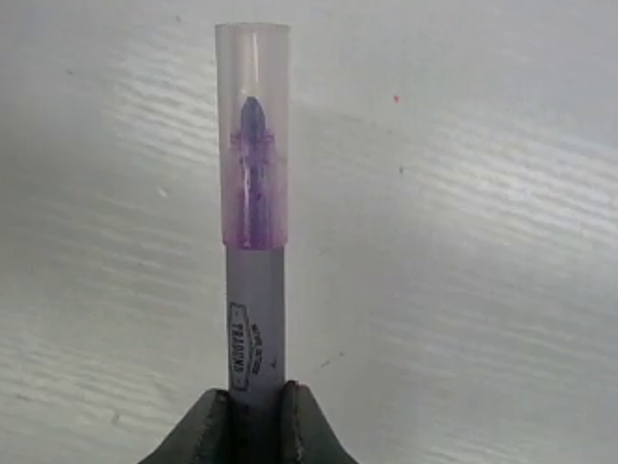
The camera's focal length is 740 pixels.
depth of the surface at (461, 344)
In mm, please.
205 mm.
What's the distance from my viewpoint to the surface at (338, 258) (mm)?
203 mm.
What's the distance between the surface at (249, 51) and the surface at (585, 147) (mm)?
112 mm.
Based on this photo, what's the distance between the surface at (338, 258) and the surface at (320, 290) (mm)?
10 mm.
